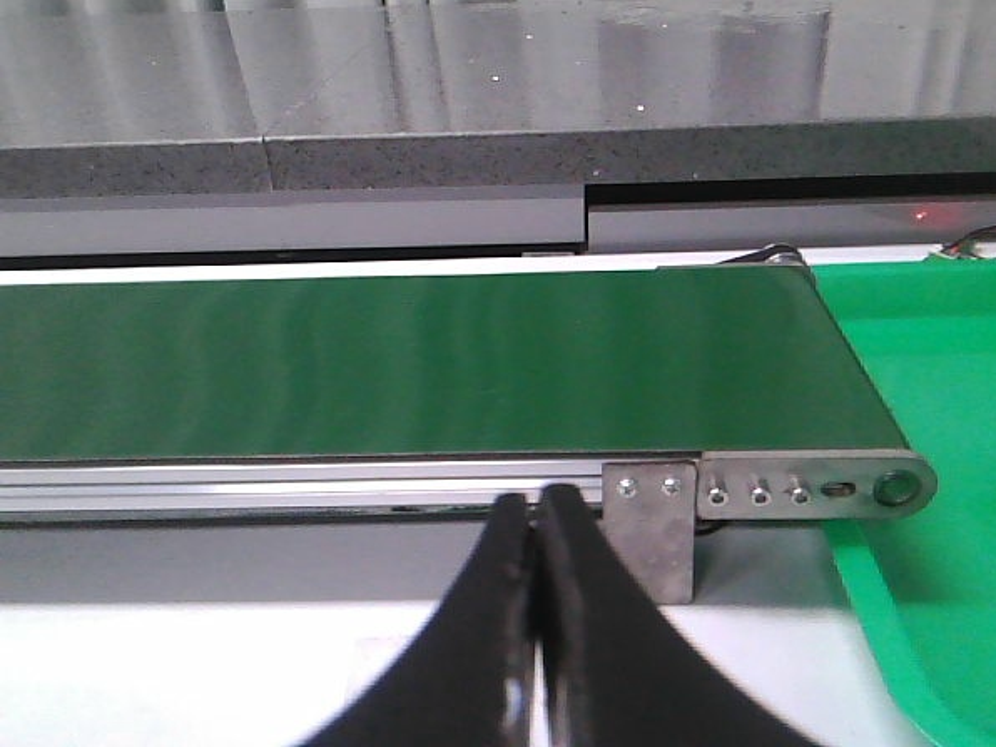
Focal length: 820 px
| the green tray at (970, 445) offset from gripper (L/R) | 20.3 cm to the right. |
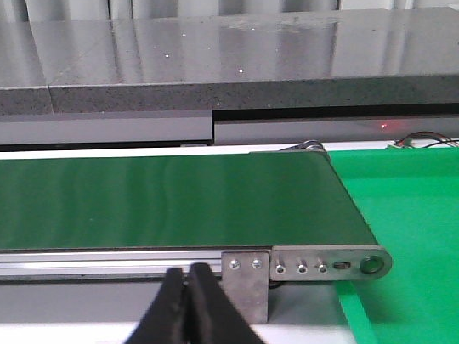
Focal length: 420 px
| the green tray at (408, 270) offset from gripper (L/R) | 18.6 cm to the right. |
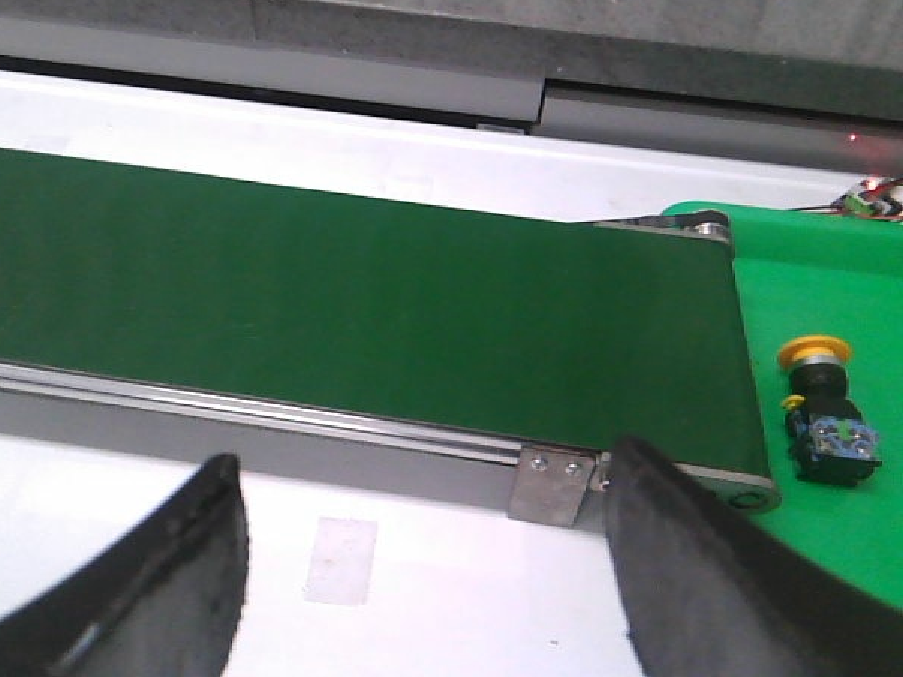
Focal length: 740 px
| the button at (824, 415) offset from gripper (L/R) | 20.9 cm to the right. |
